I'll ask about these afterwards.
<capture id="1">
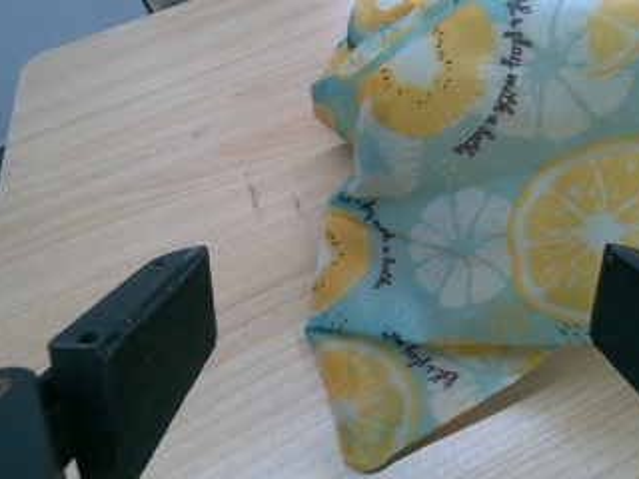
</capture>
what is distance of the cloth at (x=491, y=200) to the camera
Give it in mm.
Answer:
about 127 mm
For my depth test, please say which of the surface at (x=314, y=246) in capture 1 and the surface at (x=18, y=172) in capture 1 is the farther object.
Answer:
the surface at (x=18, y=172) in capture 1
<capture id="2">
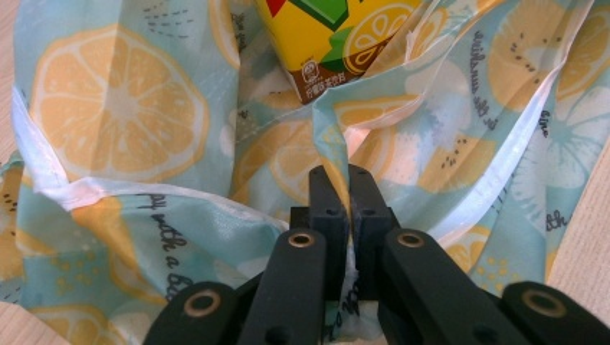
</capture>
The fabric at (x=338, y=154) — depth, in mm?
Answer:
about 96 mm
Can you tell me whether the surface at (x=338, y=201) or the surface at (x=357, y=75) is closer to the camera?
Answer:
the surface at (x=338, y=201)
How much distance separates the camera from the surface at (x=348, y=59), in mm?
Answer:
about 140 mm
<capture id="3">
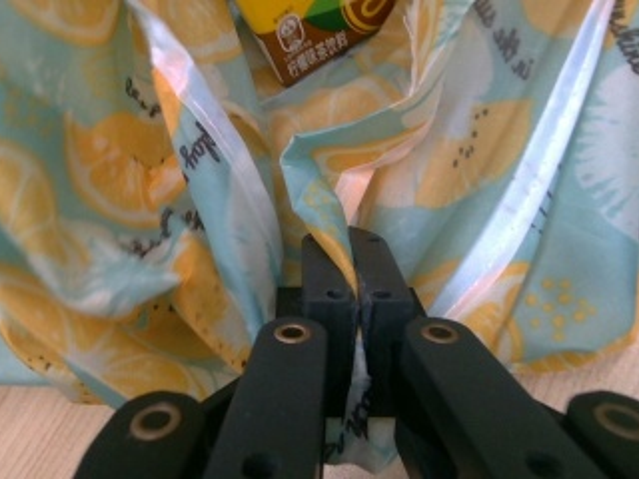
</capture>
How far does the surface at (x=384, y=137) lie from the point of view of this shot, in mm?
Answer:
about 105 mm
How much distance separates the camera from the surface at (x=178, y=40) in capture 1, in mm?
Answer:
about 362 mm
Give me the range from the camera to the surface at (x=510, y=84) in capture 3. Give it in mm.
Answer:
about 110 mm
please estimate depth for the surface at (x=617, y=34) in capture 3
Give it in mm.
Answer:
about 106 mm
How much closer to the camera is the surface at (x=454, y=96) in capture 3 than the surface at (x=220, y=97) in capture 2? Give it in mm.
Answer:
24 mm
